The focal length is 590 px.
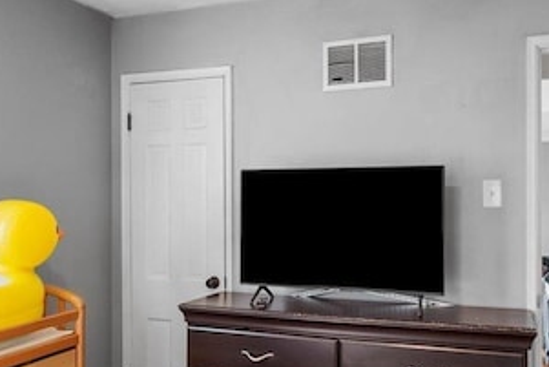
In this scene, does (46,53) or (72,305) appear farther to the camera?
(46,53)

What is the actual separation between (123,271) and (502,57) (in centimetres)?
228

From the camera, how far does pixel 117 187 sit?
341 centimetres

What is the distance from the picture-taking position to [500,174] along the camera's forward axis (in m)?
2.59

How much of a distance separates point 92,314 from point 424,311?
1.83 metres

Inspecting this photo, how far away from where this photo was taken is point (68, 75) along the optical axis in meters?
3.16

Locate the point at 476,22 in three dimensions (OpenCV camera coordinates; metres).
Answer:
(0.93, -0.73, 2.68)

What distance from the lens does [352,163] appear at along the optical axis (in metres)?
2.87

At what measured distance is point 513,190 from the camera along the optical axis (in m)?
2.56

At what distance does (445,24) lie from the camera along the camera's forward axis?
107 inches

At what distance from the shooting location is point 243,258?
286 cm

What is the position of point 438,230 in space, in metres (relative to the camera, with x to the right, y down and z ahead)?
(0.71, 0.21, 2.47)

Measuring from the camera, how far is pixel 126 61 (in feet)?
11.3

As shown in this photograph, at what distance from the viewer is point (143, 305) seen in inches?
131

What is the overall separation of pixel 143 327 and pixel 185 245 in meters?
0.55

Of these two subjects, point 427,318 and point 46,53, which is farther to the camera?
point 46,53

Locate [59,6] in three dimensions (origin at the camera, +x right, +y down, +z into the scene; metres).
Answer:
(-1.08, -0.89, 3.11)

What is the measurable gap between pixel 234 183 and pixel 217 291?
0.58m

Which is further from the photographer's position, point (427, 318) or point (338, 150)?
point (338, 150)

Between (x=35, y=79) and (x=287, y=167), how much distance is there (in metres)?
1.29

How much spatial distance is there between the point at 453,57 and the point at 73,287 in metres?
2.23
